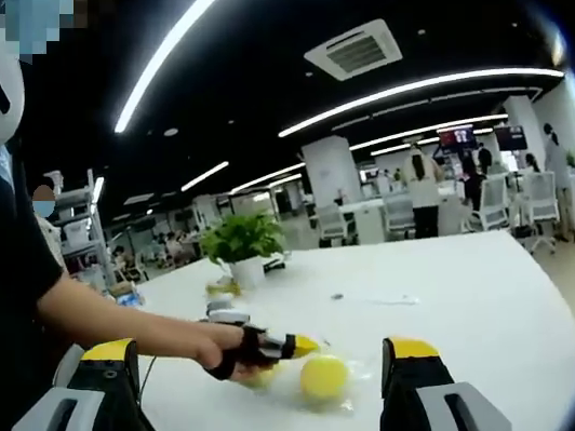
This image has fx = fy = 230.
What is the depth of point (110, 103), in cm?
190.6
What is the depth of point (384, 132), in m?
5.15
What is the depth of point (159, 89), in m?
2.11
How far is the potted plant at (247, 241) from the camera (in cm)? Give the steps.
Real span ~ 26.9 cm
Edge pixels: (228, 262), (270, 216)
Apparent span = sqrt((270 - 228)**2 + (262 - 216)**2) = 62 px
Distance = focal length * real span / apparent span = 230 * 26.9 / 62 = 99.8 cm
